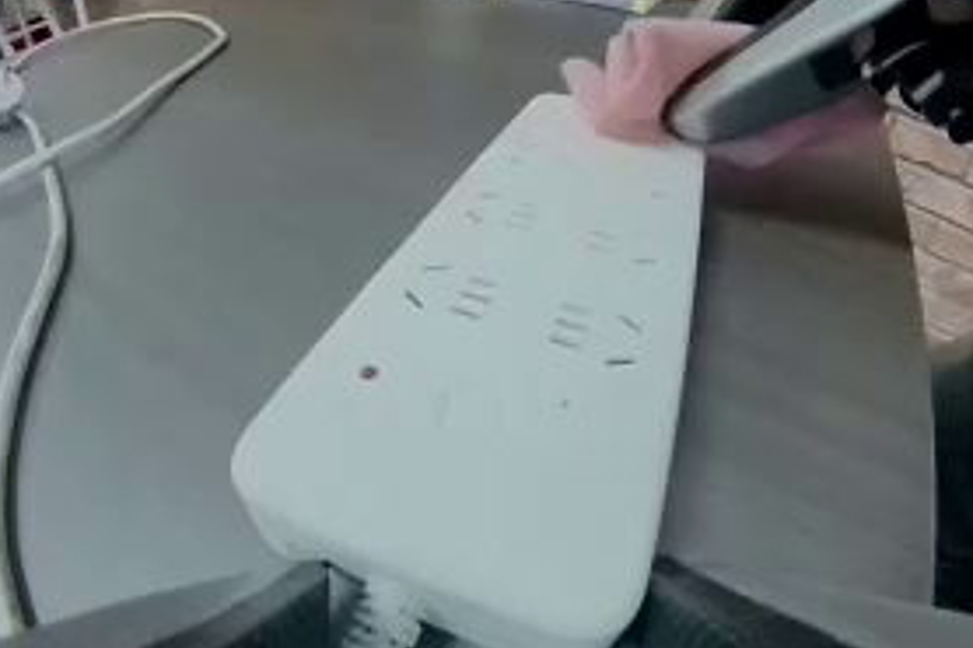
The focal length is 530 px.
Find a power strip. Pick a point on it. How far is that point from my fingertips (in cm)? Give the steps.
Where the fingertips would meet: at (521, 552), depth ≈ 11.0 cm
Power strip: at (470, 443), depth ≈ 9.9 cm
Ahead = object depth - fingertip depth = 9.9 - 11.0 = -1.1 cm
Right of the fingertips ≈ -1.1 cm
Down from the fingertips ≈ -2.8 cm
Total distance = √(ahead² + right² + down²) = √((-1.1)² + (-1.1)² + (-2.8)²) = 3.2 cm
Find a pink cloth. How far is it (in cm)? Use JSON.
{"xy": [628, 92], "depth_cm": 19.4}
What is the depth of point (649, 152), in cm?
20.6
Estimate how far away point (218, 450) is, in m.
0.131
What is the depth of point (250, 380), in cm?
14.8
